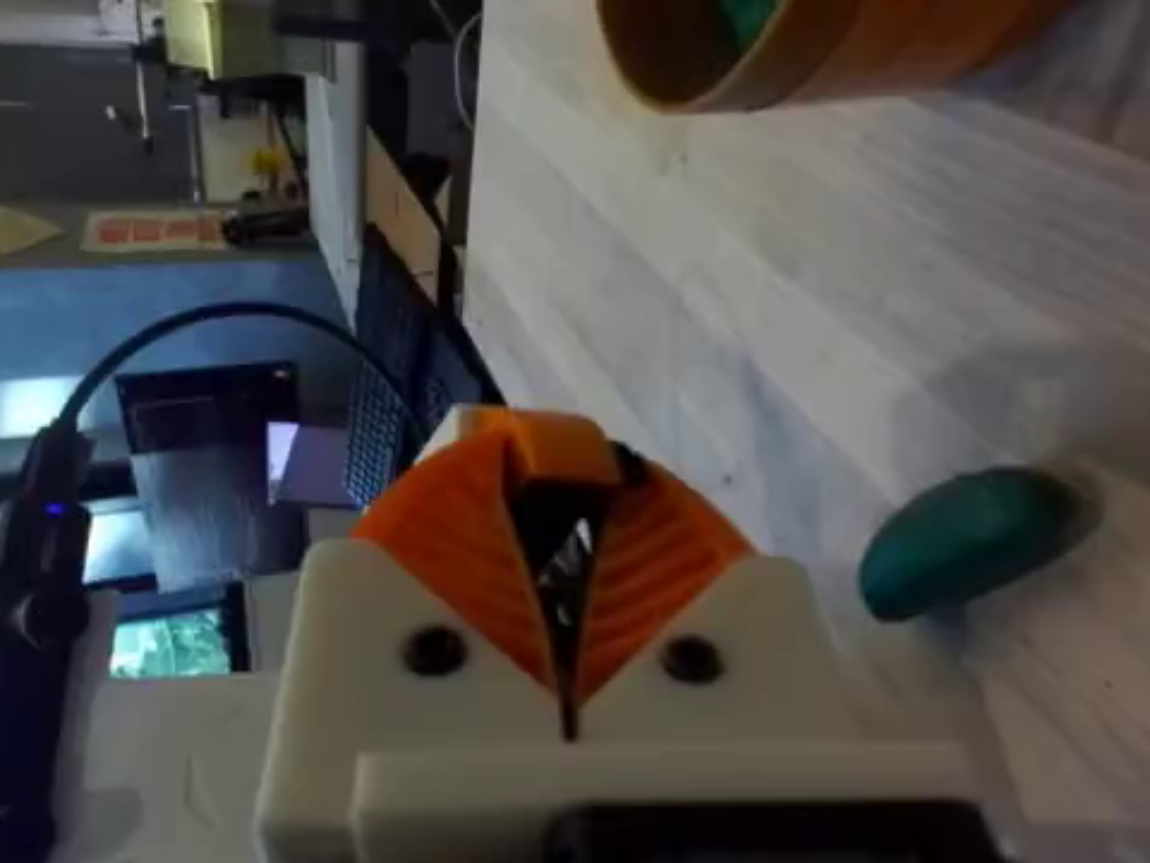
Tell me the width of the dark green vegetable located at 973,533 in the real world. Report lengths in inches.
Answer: 1.3 inches wide.
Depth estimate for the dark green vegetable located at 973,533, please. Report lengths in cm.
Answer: About 25.0 centimetres.
